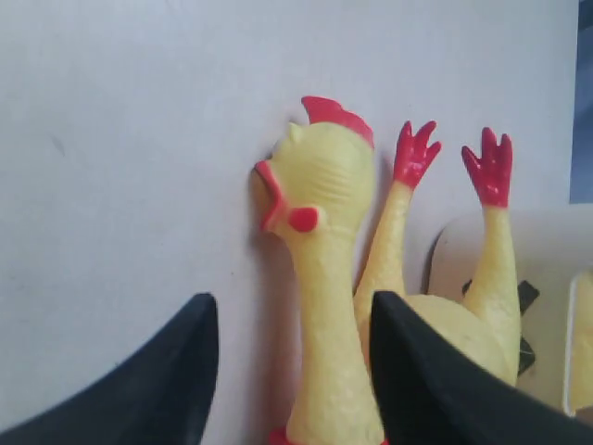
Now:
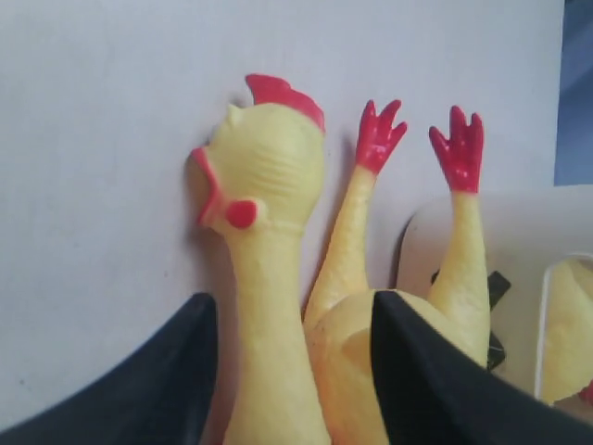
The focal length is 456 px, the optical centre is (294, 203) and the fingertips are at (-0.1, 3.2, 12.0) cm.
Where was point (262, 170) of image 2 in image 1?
[322, 180]
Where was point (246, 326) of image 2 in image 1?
[308, 318]
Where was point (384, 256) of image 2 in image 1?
[417, 266]
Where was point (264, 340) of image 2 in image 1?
[324, 331]
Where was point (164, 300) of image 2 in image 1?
[230, 296]
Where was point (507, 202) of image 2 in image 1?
[533, 217]
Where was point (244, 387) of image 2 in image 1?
[306, 373]
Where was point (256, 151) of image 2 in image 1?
[315, 164]
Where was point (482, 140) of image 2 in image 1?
[511, 159]
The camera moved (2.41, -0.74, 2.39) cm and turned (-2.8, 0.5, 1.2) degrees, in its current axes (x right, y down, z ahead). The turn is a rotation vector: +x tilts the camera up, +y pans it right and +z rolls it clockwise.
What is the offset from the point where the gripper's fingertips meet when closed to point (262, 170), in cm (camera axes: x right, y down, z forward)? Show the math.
Same point in image 1: (322, 180)
Lens distortion: small
Corrected for the turn = (322, 180) rotated by (2.8, -0.5, -1.2) degrees = (317, 157)
Shift in x = 317 - 262 = 55 px
Pixels from centre = 317 - 294 = 23 px
Depth = (focal length * move right - pixels from centre * move ahead) / shift = (456 * 2.41 - 23 * 2.39) / 55 = (1098.96 - 54.97) / 55 = 1043.99 / 55 = 19.0 cm
Right of the camera = (x - centre x) * depth / focal length = (262 - 294) * 19.0 / 456 = -1.3 cm
Down from the camera = (y - centre y) * depth / focal length = (170 - 203) * 19.0 / 456 = -1.4 cm
Offset = (right, down, depth) - fingertips = (-1.3, -1.4, 19.0) - (-0.1, 3.2, 12.0) = (-1.2, -4.6, 7.0) cm
Is that point where the fingertips would close? no
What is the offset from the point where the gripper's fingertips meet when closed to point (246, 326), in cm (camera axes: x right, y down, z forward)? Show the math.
Same point in image 1: (308, 318)
Lens distortion: small
Corrected for the turn = (308, 318) rotated by (2.8, -0.5, -1.2) degrees = (306, 294)
Shift in x = 306 - 246 = 60 px
Pixels from centre = 306 - 294 = 12 px
Depth = (focal length * move right - pixels from centre * move ahead) / shift = (456 * 2.41 - 12 * 2.39) / 60 = (1098.96 - 28.68) / 60 = 1070.28 / 60 = 17.8 cm
Right of the camera = (x - centre x) * depth / focal length = (246 - 294) * 17.8 / 456 = -1.9 cm
Down from the camera = (y - centre y) * depth / focal length = (326 - 203) * 17.8 / 456 = 4.8 cm
Offset = (right, down, depth) - fingertips = (-1.9, 4.8, 17.8) - (-0.1, 3.2, 12.0) = (-1.8, 1.6, 5.8) cm
Is that point where the fingertips would close? no
